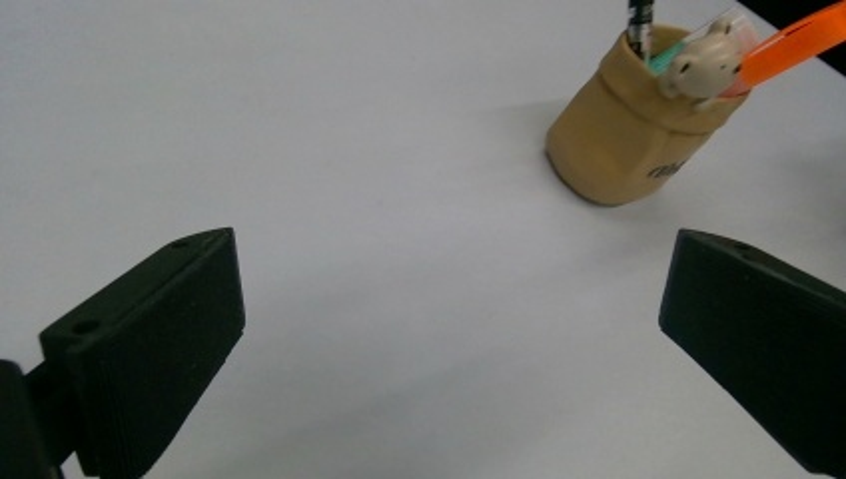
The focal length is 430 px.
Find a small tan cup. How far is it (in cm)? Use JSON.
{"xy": [627, 134], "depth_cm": 22.3}
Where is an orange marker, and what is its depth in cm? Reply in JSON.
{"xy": [815, 34], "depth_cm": 18.1}
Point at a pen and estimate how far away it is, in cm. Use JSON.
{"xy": [639, 18], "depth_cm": 22.2}
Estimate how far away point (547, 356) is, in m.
0.193
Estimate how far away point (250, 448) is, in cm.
14.8
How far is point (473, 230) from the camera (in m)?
0.226
